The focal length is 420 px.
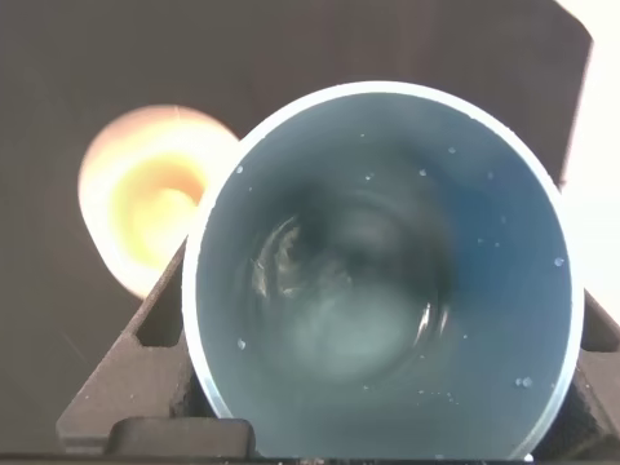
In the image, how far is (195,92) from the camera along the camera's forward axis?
0.979 ft

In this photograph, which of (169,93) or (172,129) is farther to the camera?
(169,93)

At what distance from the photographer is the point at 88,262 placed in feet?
0.893

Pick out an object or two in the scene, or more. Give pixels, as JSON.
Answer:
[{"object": "teal cup", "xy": [308, 154]}, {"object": "cream cup", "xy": [149, 194]}]

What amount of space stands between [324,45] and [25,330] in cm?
28.8

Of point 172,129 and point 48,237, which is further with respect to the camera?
point 48,237

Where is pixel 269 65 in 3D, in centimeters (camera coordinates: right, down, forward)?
(-3.0, -12.6, 31.9)

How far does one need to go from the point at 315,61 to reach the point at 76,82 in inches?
6.65

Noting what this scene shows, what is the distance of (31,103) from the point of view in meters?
0.267

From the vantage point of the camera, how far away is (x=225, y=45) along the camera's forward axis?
1.013 ft

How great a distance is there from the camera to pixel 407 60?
0.362 metres

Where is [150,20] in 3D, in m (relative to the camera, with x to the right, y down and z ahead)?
(-0.109, -0.146, 0.293)

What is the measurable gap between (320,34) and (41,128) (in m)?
0.210

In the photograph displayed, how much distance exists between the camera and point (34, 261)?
0.262 meters

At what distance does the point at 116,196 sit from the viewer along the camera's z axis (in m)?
0.198

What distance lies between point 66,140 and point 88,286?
93 mm

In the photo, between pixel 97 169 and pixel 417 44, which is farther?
pixel 417 44

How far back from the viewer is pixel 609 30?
42.2cm
